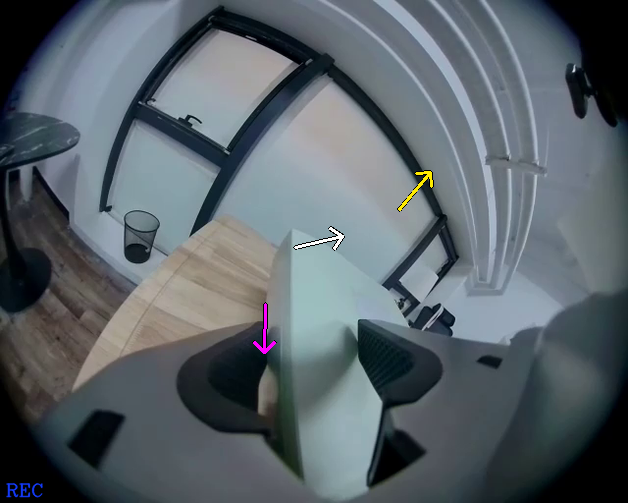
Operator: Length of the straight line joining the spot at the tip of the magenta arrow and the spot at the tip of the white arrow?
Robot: Approximately 104.4 cm.
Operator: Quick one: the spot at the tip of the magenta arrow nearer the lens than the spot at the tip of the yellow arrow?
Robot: yes
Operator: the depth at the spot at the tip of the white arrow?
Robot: Looks like 108.1 cm.
